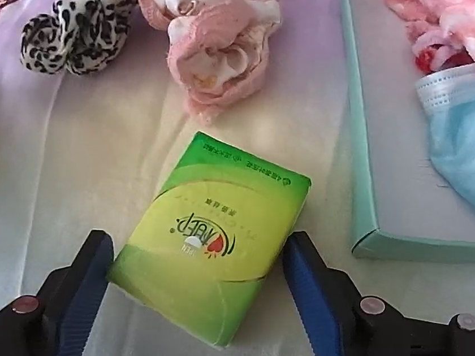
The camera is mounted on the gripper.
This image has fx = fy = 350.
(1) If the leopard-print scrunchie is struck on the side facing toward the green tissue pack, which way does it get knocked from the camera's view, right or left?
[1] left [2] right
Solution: [1]
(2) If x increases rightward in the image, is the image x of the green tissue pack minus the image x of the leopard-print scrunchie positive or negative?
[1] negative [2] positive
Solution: [2]
